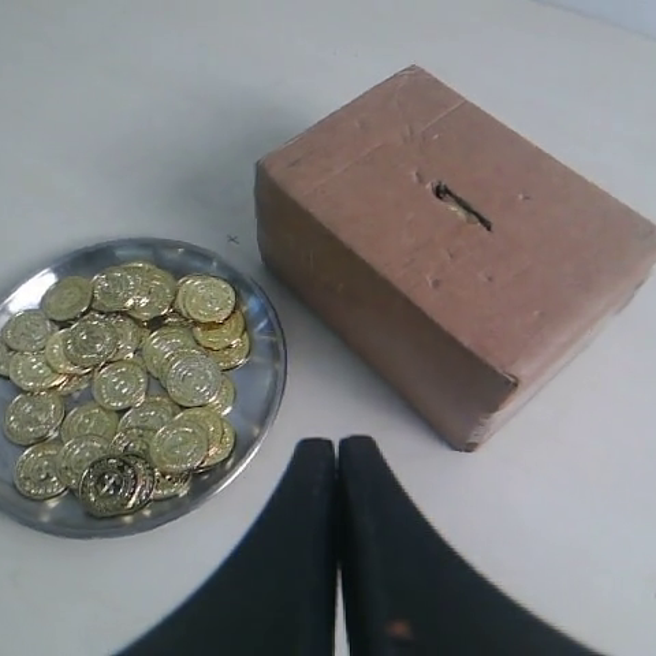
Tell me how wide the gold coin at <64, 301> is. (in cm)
Close to 3.2 cm.

